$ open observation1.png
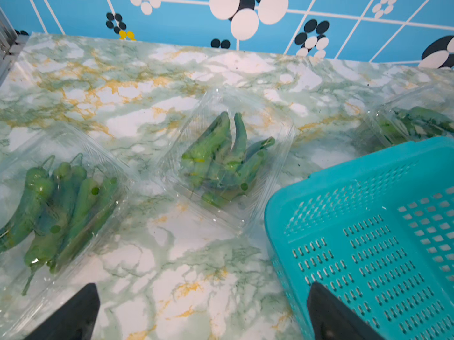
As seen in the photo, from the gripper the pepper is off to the left.
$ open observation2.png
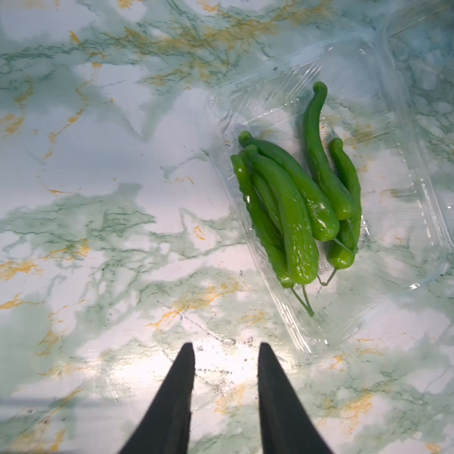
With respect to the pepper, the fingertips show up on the left side of the frame.
